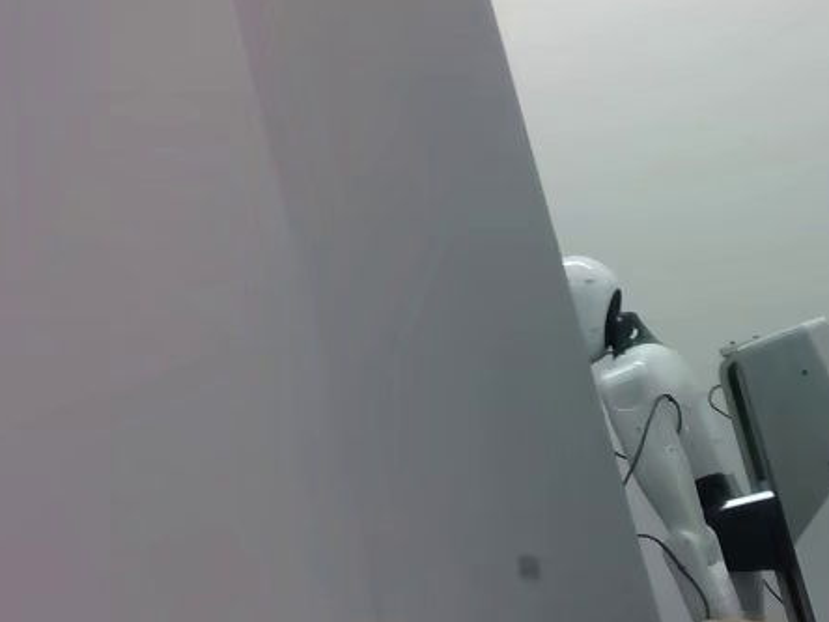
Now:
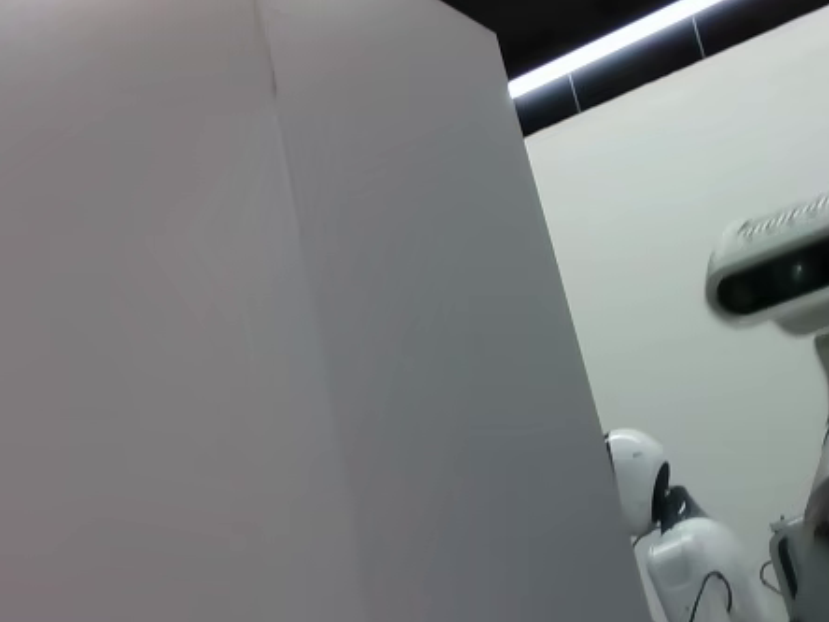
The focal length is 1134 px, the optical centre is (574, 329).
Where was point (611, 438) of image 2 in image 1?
[566, 263]
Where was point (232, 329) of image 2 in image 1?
[179, 136]
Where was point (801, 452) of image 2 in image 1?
[752, 280]
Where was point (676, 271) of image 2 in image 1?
[630, 96]
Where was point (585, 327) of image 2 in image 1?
[536, 154]
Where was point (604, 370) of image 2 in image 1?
[555, 198]
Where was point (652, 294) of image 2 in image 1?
[605, 119]
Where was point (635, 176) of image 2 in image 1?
out of view
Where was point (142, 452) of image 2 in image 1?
[94, 261]
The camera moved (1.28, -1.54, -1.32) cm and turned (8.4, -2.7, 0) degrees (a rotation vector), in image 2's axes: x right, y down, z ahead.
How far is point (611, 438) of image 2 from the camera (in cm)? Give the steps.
Same point in image 1: (566, 263)
Lens distortion: small
With the camera's turn undone = (566, 263) rotated by (-8.4, 2.7, 0) degrees = (620, 430)
Shift in x = 620 - 611 = 9 px, too small to triangulate
Depth ≈ 239.3 cm
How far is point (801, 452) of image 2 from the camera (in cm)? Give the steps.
Same point in image 1: (752, 280)
Lens distortion: small
With the camera's turn undone = (752, 280) rotated by (-8.4, 2.7, 0) degrees = (808, 447)
Shift in x = 808 - 801 = 7 px, too small to triangulate
Depth ≈ 266.6 cm
